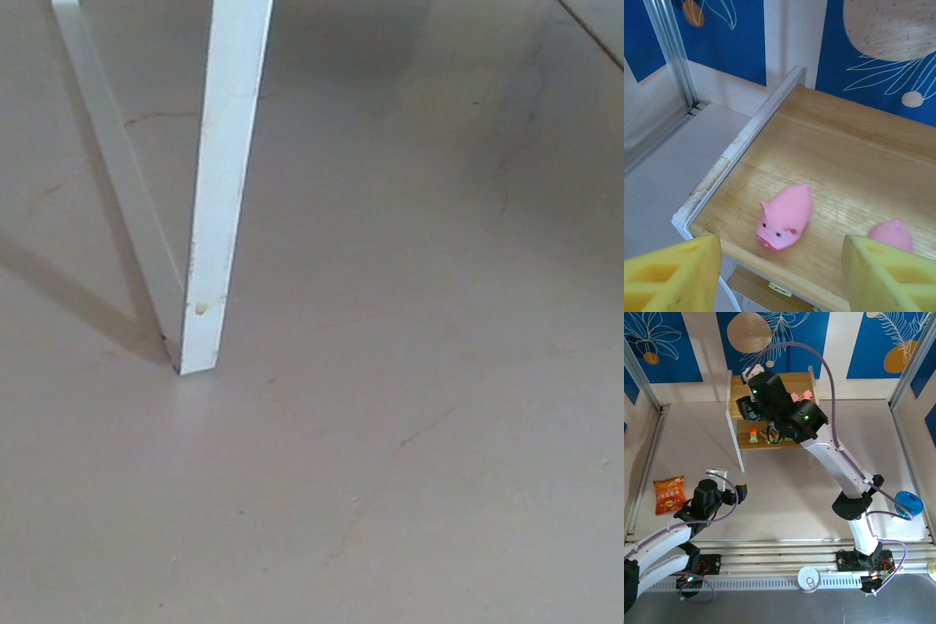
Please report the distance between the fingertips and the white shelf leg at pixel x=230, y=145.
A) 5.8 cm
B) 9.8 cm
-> B) 9.8 cm
